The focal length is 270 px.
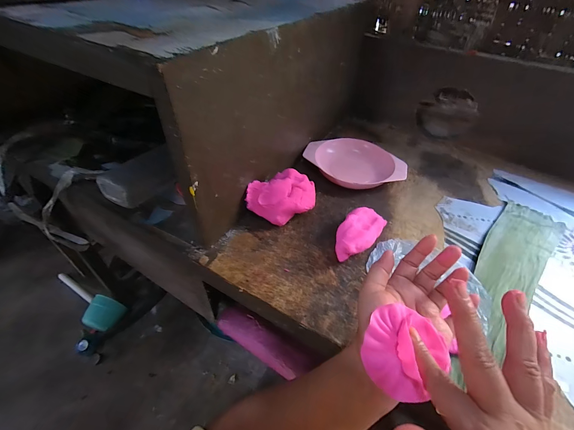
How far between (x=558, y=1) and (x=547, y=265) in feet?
1.831

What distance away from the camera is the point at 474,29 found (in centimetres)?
62.7

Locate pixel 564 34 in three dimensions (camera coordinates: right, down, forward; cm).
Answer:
(58.4, -38.1, 55.8)

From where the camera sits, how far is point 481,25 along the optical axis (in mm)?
618

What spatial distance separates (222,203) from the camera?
372mm

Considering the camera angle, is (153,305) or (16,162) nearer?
(16,162)

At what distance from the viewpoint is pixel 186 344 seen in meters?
1.015

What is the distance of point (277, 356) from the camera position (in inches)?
22.25

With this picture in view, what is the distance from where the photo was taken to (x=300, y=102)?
1.470 feet

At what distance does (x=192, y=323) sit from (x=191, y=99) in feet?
3.245

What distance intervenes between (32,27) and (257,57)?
220mm

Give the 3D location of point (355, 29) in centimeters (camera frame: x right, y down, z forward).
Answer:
(13.2, -35.8, 52.2)

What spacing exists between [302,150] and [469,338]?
419 mm

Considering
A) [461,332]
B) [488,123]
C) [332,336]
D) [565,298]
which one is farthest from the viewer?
[488,123]

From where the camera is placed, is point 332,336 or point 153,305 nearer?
point 332,336

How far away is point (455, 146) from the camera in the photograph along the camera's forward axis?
2.051ft

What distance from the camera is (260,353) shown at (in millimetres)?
576

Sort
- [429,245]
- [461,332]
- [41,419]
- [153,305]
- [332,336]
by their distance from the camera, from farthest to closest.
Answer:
[153,305], [41,419], [332,336], [429,245], [461,332]

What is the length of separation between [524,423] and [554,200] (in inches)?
19.77

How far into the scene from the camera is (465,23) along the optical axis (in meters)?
0.628

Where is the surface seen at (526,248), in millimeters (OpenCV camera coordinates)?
(359, 51, 401)

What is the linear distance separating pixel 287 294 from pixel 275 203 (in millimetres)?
131

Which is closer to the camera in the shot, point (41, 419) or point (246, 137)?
point (246, 137)
